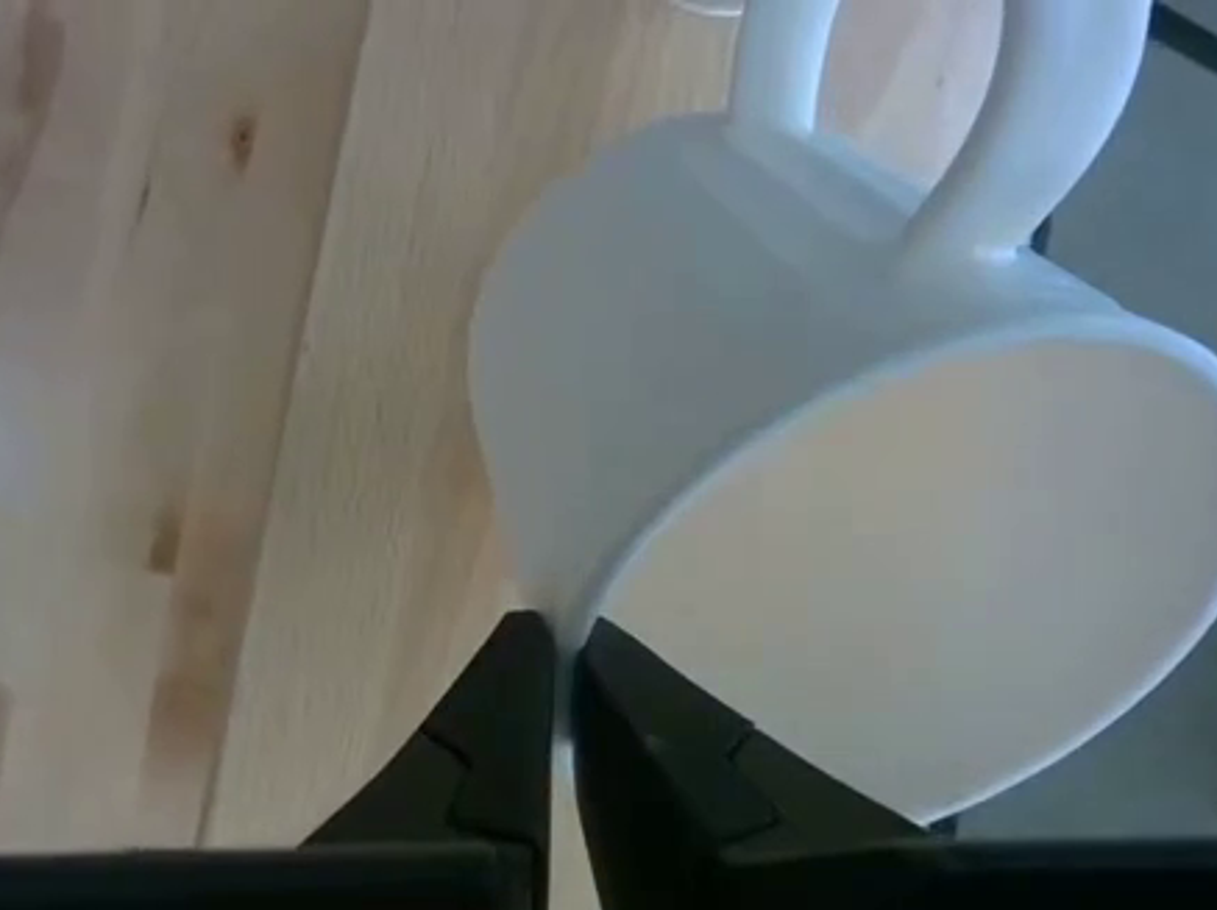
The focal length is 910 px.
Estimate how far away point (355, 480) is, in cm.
19.0
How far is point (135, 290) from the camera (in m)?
0.308
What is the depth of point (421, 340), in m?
0.194
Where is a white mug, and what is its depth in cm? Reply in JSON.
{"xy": [889, 474], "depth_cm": 14.3}
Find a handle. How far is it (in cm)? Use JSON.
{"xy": [1073, 40], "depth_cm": 8.9}
